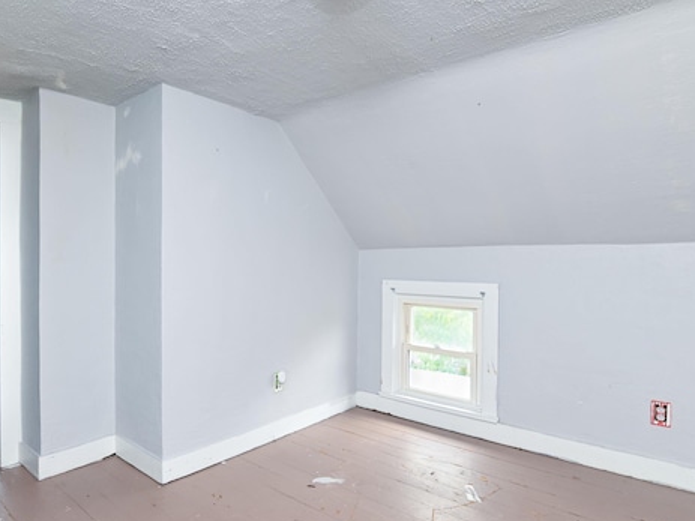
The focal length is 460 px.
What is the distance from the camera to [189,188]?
2584mm

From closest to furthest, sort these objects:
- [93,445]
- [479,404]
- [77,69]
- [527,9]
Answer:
1. [527,9]
2. [77,69]
3. [93,445]
4. [479,404]

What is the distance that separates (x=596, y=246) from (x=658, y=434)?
1081 millimetres

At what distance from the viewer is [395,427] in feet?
11.2

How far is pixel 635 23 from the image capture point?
1.97 m

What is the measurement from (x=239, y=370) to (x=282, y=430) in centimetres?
61

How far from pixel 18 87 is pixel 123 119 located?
558mm

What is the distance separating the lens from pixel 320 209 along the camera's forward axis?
3550mm

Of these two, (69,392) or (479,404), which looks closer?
(69,392)

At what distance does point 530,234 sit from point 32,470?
10.8 ft

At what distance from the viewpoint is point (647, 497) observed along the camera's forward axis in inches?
99.0

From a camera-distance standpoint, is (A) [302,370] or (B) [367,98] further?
(A) [302,370]

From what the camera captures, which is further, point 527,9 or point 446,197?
point 446,197

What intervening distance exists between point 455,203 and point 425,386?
4.78ft

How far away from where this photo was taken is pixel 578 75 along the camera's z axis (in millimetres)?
2198

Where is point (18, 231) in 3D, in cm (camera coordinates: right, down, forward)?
(-200, -17, 265)

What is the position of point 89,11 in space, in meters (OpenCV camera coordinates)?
(-1.01, -0.97, 1.73)

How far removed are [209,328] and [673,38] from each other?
8.43 ft

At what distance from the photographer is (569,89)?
2255mm

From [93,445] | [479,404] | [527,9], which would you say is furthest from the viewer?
[479,404]

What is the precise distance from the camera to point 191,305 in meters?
2.59

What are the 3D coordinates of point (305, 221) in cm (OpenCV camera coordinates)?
(-32, -29, 341)

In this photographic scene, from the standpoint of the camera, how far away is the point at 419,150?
9.33 feet
